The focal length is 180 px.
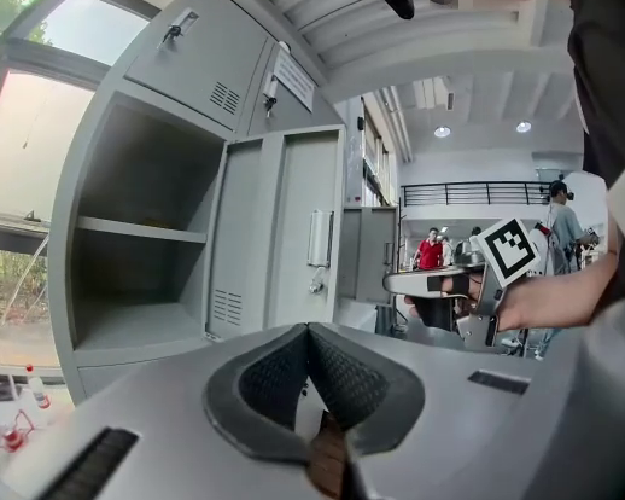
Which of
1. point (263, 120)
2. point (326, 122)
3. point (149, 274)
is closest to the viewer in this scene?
point (263, 120)

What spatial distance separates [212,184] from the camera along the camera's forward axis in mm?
389

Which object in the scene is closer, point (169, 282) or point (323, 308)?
point (323, 308)

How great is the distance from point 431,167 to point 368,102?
3353 mm

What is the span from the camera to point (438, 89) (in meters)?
2.986

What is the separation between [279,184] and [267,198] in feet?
0.111

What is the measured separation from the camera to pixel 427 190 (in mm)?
5393

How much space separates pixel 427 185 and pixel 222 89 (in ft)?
21.955

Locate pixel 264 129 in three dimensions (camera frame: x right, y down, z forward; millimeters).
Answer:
(-124, -319, 415)

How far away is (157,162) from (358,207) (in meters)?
0.781

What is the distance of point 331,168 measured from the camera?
28.8 cm

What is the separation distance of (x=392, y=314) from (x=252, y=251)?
210.0 cm

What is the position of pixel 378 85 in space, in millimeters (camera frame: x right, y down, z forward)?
(605, -1435, 1207)

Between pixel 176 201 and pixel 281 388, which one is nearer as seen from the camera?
pixel 281 388

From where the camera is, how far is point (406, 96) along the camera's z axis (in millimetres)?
3419

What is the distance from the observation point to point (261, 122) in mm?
402

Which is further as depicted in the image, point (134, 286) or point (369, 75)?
point (369, 75)

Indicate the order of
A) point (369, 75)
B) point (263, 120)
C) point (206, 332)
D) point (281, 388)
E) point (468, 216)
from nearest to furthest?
point (281, 388), point (206, 332), point (263, 120), point (369, 75), point (468, 216)

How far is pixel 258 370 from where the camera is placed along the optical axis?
0.218 ft

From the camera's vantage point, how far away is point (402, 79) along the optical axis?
1.090 m

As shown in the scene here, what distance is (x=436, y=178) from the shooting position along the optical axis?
517.2cm

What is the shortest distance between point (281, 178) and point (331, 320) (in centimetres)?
25.4

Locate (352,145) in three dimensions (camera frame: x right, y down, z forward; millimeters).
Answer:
(283, -708, 1118)
